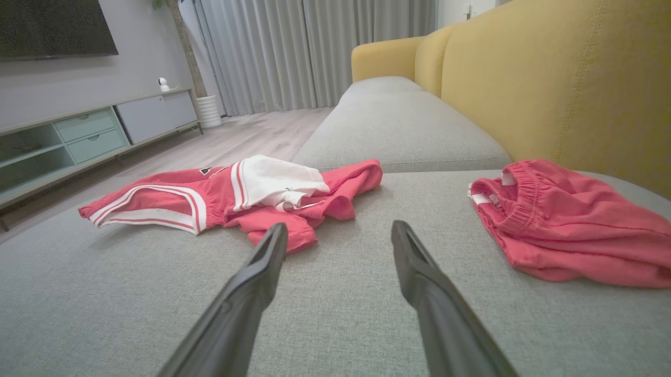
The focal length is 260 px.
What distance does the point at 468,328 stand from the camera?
0.201 feet

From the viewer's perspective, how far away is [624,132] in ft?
1.44

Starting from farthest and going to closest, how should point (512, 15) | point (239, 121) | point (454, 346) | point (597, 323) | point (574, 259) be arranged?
point (239, 121)
point (512, 15)
point (574, 259)
point (597, 323)
point (454, 346)

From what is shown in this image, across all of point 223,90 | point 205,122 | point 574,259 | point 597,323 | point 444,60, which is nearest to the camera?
point 597,323

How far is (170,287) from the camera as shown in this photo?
9.98 inches

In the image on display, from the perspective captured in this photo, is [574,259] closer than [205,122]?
Yes

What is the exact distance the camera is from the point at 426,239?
0.27 meters

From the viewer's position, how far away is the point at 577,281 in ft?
0.68

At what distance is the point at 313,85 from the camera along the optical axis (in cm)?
357.1

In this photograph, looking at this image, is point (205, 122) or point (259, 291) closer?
point (259, 291)

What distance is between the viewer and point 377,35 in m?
3.18

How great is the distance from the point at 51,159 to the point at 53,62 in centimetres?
78.6

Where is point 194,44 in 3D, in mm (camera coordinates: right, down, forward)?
(-1825, -2132, 3261)

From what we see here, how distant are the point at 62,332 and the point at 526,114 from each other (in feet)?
2.71

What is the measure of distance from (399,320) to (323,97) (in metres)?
3.81

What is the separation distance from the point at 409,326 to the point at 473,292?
6.3cm

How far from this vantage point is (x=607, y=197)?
0.22m

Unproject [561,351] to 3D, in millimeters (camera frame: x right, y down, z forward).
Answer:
(150, 94, 165)

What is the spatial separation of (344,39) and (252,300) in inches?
152.16

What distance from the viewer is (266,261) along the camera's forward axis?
0.281ft

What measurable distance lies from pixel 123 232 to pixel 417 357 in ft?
1.34

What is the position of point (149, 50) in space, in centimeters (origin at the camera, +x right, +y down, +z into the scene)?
(-193.2, -165.7, 259.0)

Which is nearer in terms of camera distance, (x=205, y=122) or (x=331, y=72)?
(x=205, y=122)
